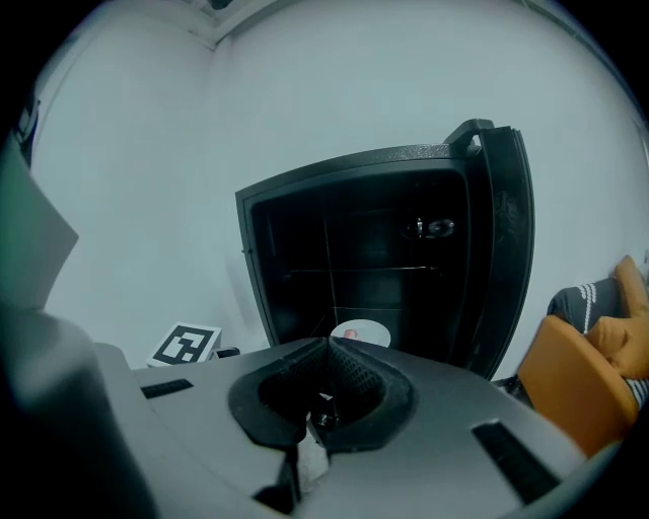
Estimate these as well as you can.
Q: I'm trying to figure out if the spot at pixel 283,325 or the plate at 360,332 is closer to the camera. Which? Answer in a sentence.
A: The spot at pixel 283,325 sits closer.
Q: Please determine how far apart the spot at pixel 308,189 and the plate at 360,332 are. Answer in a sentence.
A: I get 369 mm.
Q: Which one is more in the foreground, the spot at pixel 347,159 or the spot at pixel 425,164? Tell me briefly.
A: Should be the spot at pixel 425,164.
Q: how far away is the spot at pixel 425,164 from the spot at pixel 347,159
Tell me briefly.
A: About 98 mm apart.
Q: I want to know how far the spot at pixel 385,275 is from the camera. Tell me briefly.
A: Somewhere near 498 mm.
